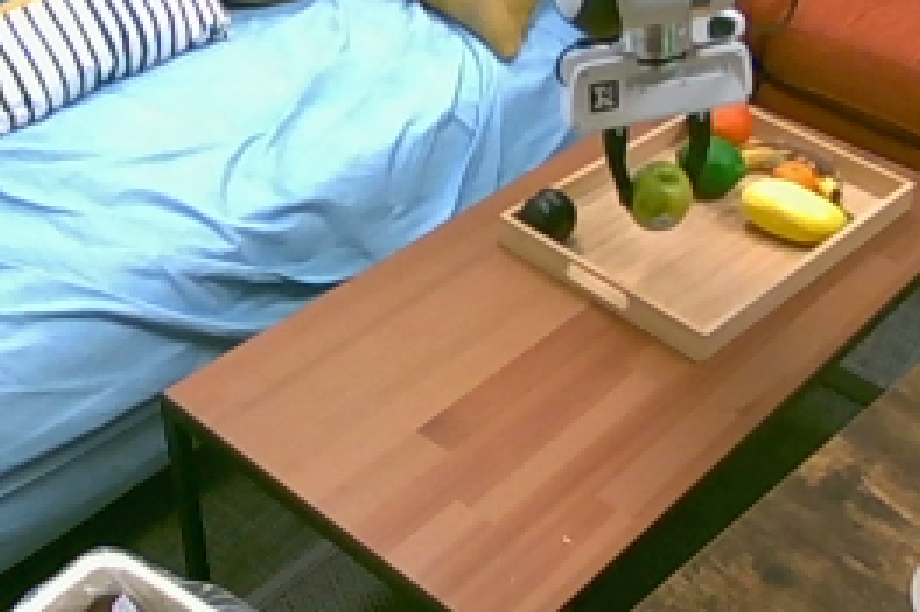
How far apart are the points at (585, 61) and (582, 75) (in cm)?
1.6
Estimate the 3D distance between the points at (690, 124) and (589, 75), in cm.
13.6
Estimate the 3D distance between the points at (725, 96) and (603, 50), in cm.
14.1
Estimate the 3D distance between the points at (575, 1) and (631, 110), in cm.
20.2
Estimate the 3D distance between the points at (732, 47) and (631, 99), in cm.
11.4
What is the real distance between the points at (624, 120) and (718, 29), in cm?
12.9
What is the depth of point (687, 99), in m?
1.425
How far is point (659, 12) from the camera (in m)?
1.253
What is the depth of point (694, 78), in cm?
141.8
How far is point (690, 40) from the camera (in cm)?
137.6
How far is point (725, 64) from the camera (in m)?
1.423
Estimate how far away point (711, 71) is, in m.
1.422
